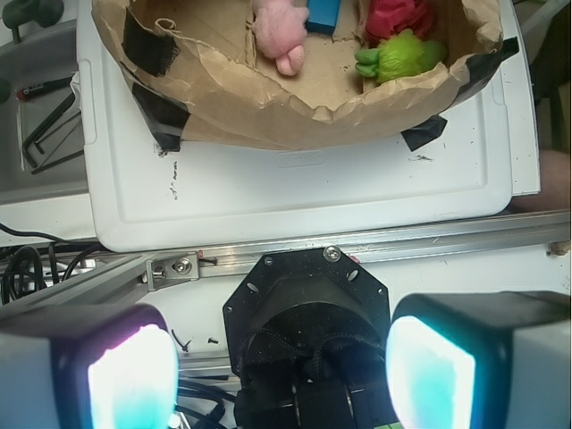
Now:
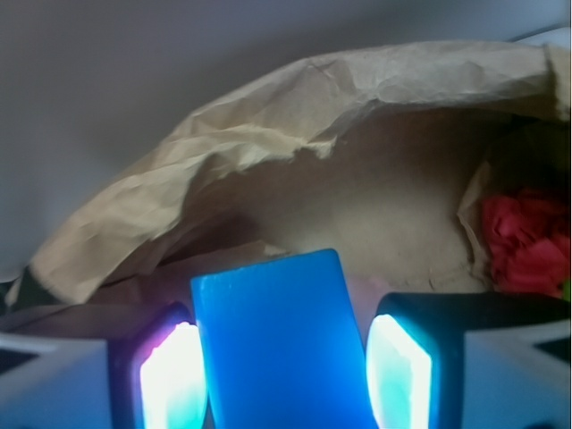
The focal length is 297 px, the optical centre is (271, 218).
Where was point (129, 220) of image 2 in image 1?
out of view
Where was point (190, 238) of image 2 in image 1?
out of view
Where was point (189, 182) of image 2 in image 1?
out of view
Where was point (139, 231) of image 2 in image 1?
out of view
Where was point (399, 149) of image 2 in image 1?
out of view
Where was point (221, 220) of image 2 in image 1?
out of view
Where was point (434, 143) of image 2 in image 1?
out of view
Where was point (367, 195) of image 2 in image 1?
out of view
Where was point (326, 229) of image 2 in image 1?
out of view
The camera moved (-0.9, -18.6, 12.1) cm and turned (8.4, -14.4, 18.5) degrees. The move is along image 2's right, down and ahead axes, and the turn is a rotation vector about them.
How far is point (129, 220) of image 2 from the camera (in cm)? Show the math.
Same point in image 1: out of view, so can't triangulate
Estimated depth ≈ 8.6 cm
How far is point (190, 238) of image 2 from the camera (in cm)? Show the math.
Same point in image 1: out of view, so can't triangulate
Estimated depth ≈ 18.7 cm
